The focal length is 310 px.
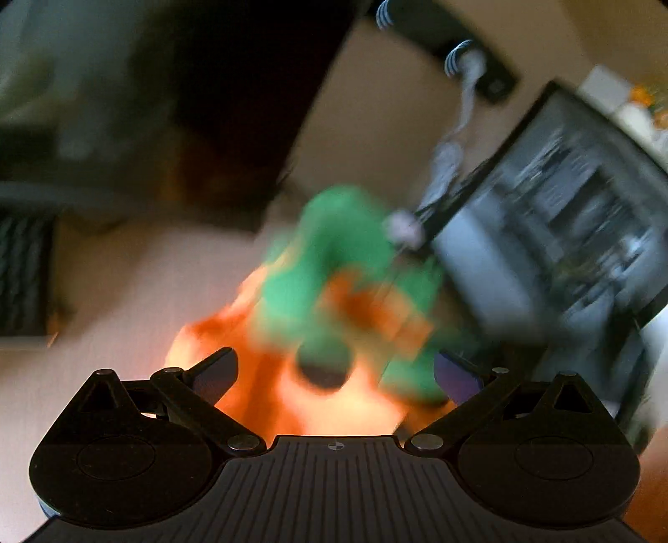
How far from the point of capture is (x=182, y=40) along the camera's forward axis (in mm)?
127

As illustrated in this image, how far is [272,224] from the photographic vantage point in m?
0.413

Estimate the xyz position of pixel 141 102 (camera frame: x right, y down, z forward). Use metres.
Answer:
(-0.122, -0.110, 0.145)

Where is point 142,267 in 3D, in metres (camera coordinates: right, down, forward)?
(-0.189, -0.010, 0.264)

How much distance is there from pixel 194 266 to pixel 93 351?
0.140 metres

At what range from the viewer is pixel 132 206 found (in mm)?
191

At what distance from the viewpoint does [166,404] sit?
2.96 inches

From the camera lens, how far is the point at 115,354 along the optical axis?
0.200 meters

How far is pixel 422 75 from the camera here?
1.293 ft

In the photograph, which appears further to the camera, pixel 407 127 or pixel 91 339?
pixel 407 127

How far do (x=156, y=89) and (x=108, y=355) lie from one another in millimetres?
198

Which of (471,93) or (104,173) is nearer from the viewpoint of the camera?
(104,173)

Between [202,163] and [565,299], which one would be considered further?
[565,299]

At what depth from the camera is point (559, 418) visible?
0.189ft

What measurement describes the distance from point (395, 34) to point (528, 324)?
47.0 cm

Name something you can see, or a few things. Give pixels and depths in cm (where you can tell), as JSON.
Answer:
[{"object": "green garment", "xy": [334, 251]}, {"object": "orange cloth", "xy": [259, 376]}, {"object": "white cable", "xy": [464, 105]}, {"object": "dark monitor-like panel", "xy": [564, 217], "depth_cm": 37.5}]

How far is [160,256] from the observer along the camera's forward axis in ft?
0.933

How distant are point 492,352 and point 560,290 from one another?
0.149 metres
